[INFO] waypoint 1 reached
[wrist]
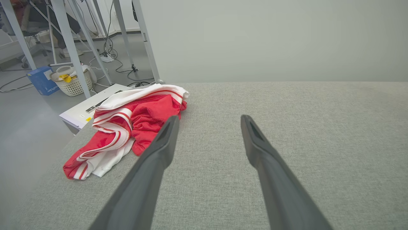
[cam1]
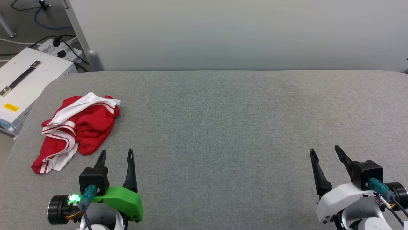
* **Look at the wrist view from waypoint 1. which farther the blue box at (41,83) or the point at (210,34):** the blue box at (41,83)
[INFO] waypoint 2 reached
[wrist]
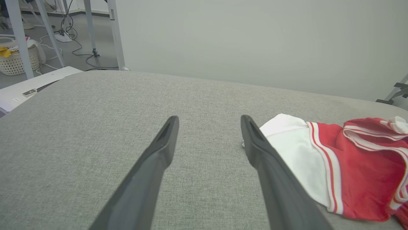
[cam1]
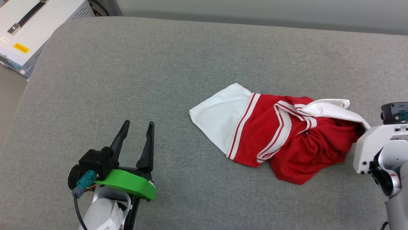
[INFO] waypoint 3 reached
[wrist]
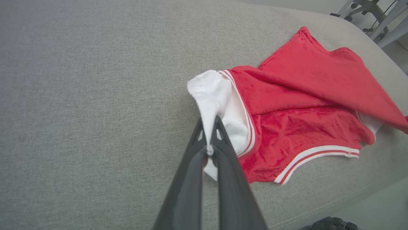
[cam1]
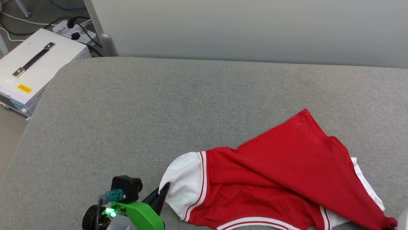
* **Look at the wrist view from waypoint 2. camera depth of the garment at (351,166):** 19.6 centimeters
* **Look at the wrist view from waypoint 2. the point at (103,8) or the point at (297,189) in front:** the point at (297,189)
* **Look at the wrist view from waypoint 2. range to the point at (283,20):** 47.8 centimeters
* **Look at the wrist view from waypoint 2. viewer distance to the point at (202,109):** 27.5 centimeters
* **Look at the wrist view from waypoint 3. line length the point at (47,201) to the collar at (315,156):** 30.9 centimeters
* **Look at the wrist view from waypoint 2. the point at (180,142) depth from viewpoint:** 20.8 centimeters
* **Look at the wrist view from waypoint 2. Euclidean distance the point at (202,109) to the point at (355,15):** 58.1 centimeters
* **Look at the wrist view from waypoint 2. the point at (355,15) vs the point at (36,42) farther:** the point at (36,42)
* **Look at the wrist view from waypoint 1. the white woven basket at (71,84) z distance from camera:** 101.6 centimeters
